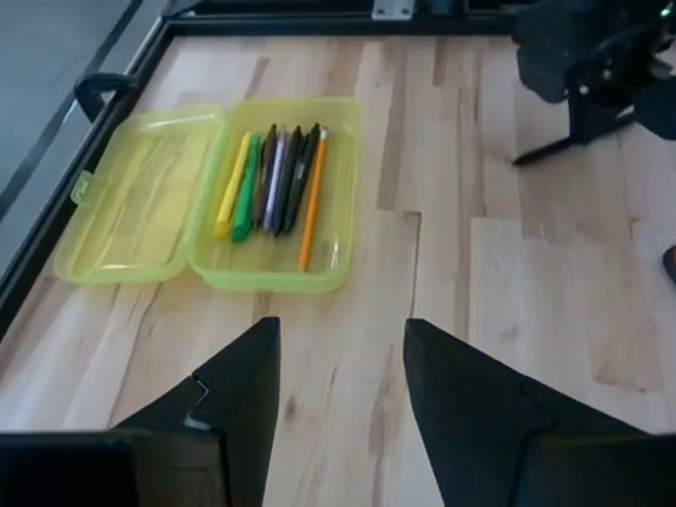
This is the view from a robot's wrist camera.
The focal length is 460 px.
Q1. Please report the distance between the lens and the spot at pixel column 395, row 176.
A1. About 46.0cm

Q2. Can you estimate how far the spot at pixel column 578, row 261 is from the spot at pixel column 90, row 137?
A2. About 51.8cm

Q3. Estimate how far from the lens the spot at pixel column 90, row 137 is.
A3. About 50.6cm

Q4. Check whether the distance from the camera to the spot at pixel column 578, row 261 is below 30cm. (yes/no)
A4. No

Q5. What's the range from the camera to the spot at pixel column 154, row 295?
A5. About 40.4cm

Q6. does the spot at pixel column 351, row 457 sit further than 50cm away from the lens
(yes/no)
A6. No

